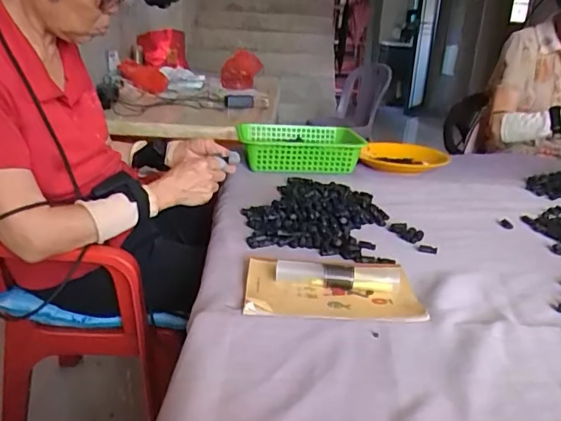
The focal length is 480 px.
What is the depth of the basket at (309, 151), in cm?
119.4
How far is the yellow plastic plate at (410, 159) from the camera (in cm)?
123.3
